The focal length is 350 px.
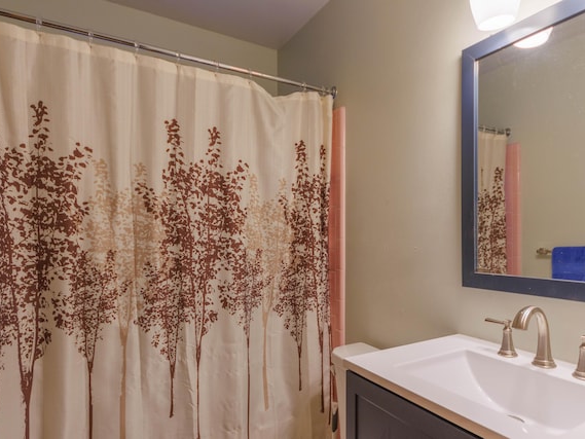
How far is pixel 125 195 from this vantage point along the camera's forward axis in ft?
4.34

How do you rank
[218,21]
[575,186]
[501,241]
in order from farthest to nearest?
[218,21] → [501,241] → [575,186]

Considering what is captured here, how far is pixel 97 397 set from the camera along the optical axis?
1282 mm

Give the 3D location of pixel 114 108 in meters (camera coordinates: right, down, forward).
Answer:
(-0.64, -0.40, 1.30)

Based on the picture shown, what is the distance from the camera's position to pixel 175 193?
55.5 inches

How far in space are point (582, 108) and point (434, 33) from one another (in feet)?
1.98

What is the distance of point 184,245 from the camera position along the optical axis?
4.65 feet

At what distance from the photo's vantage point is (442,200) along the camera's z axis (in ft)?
4.10

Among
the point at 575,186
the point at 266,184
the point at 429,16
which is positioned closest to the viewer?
the point at 575,186

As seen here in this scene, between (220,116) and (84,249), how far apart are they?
73 cm

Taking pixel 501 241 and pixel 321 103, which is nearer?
pixel 501 241

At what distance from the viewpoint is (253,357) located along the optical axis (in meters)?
1.57

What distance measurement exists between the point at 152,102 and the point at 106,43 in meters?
0.96

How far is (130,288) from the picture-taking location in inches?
53.0

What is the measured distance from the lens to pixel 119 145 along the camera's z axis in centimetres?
131

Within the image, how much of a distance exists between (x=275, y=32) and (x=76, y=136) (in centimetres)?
142

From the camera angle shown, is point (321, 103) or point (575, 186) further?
point (321, 103)

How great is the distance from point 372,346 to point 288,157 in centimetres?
95

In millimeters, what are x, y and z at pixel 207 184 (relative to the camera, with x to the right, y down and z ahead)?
(-351, -144, 1467)

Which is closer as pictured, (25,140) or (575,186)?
(575,186)

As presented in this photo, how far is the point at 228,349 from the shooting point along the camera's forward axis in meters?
1.51

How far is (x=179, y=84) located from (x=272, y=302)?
3.32 feet

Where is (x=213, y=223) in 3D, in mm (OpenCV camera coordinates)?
(-328, 17, 1475)
